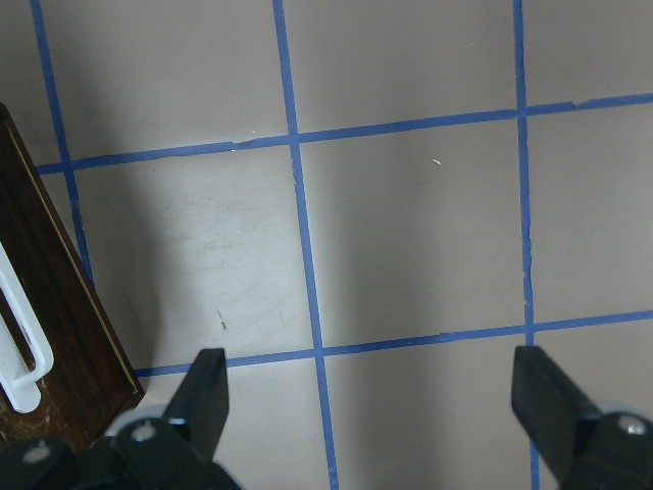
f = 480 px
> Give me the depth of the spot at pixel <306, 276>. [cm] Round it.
about 52 centimeters
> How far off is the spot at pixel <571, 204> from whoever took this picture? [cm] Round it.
about 51 centimeters
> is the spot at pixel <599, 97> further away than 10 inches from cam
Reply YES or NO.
YES
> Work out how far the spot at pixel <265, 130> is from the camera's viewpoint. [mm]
about 487 millimeters
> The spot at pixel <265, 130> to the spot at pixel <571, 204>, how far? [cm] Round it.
about 33 centimeters
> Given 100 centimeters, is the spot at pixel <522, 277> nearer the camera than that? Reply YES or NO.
YES
